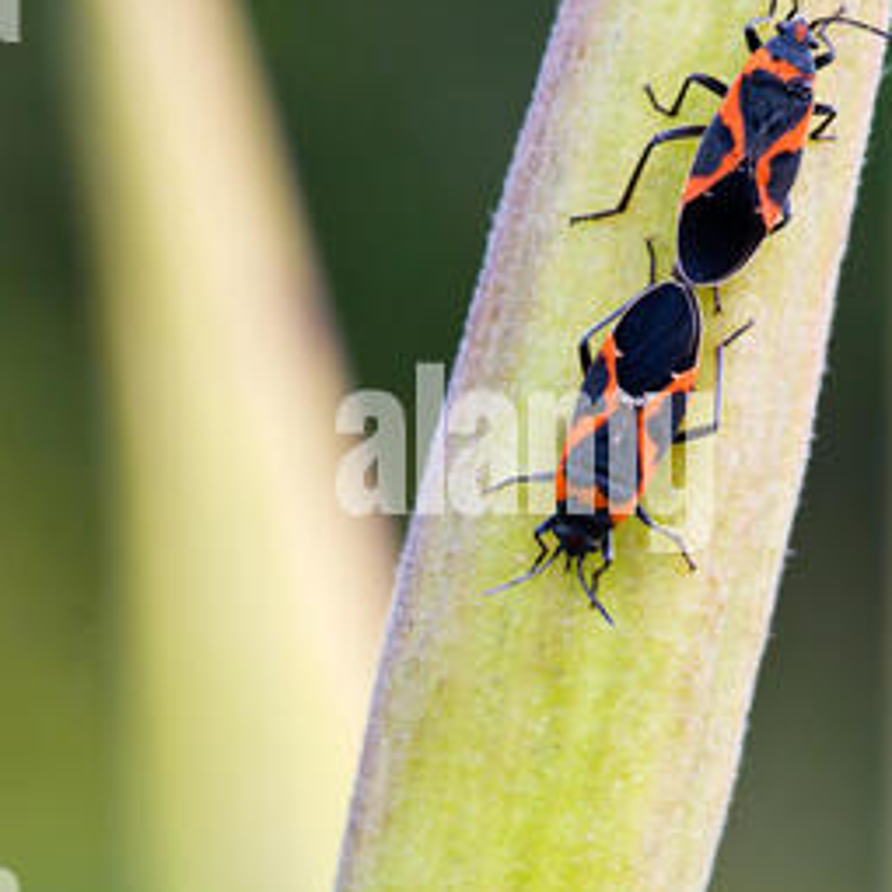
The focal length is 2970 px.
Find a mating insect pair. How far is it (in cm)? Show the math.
Location: (673, 309)
Edges: (505, 589), (799, 1)
Apparent size = √((799 − 505)² + (589 − 1)²) = 657 px
Real size ≈ 2.4 cm
Distance from the camera = focal length × real size ÷ apparent size = 2970 × 2.4 ÷ 657 = 10.8 cm
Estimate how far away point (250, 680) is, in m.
0.137
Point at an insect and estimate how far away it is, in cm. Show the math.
Location: (624, 432)
Edges: (568, 568), (680, 281)
Apparent size = √((680 − 568)² + (568 − 281)²) = 308 px
Real size ≈ 1.1 cm
Distance from the camera = focal length × real size ÷ apparent size = 2970 × 1.1 ÷ 308 = 10.6 cm
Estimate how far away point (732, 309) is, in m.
0.105
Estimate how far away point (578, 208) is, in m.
0.098
